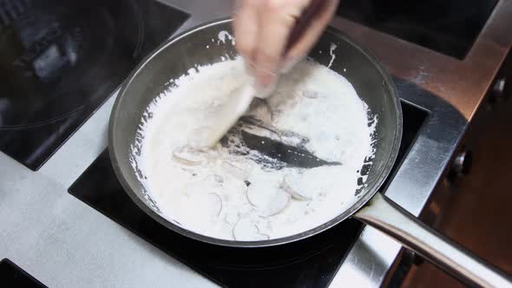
The distance from the camera to the sliced mushroom located at (267, 199) is 69.5 cm.
From the viewpoint of this photo, the pan rim is 60.4 cm away.
The camera depth at the point at (274, 222) is 68.0 cm.
The white cream sauce lies at roughly 72.0 cm from the camera.
The estimated depth of the point at (301, 71) from the camera is 79.2 cm.
The pan rim located at (270, 241) lies at a distance from the sliced mushroom located at (267, 199) of about 9.6 cm.
Between the white cream sauce located at (230, 173) and the point at (274, 222), the distance is 7.4 cm.
The distance of the point at (194, 41) from the point at (227, 216) is about 20.9 cm.
